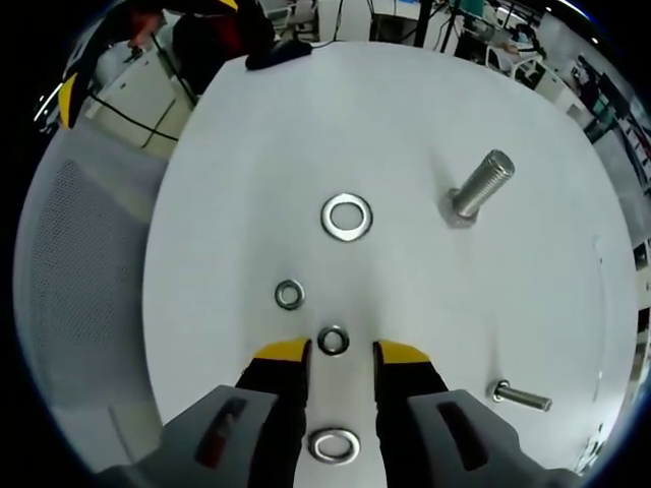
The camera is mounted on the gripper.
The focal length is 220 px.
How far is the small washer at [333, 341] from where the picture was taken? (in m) 0.123 metres
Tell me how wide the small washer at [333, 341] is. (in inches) 0.8 inches
